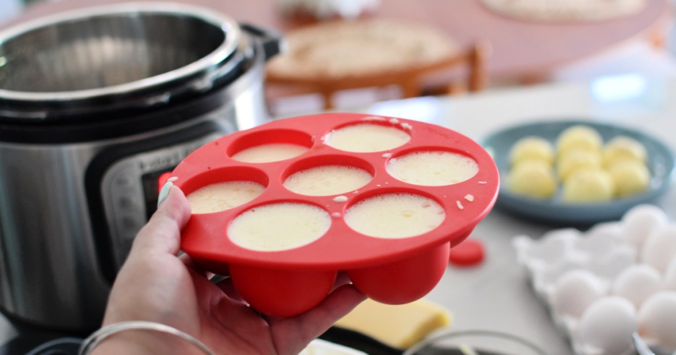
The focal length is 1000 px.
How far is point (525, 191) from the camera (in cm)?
97.4
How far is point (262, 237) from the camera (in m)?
0.63
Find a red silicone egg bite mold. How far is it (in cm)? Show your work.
Position in the image: (340, 241)
Endpoints: (189, 222), (491, 206)
Size in the image = sqrt((491 - 189)^2 + (222 - 206)^2) = 302 px
Actual size ≈ 19.0 cm
Distance = focal length * actual size / size in the image = 1000 * 19.0 / 302 = 62.9 cm
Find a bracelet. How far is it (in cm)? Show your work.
Position in the image: (136, 326)
Endpoints: (82, 342), (201, 342)
Size in the image = 201 - 82 = 119 px
Actual size ≈ 7.2 cm
Distance = focal length * actual size / size in the image = 1000 * 7.2 / 119 = 60.5 cm
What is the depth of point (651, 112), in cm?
119.7
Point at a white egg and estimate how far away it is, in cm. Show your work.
Position in the image: (575, 292)
Endpoints: (552, 307), (599, 278)
Size in the image = sqrt((599 - 552)^2 + (307 - 278)^2) = 55 px
Actual size ≈ 4.5 cm
Distance = focal length * actual size / size in the image = 1000 * 4.5 / 55 = 81.8 cm
